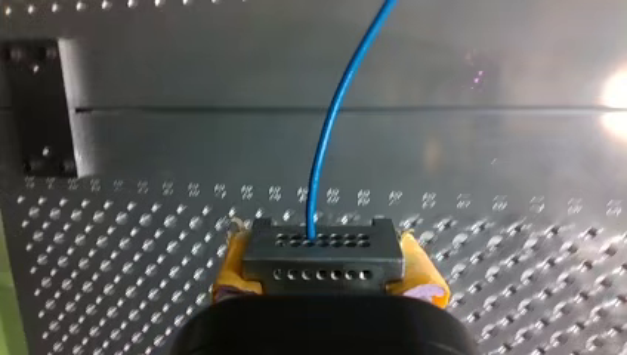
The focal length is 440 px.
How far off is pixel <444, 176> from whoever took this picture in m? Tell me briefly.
Somewhere near 0.265 m.
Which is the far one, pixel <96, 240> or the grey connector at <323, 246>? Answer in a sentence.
It would be pixel <96, 240>.
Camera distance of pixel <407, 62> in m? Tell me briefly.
0.255 m or so.
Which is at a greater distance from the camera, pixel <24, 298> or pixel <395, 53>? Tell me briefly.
Probably pixel <24, 298>.
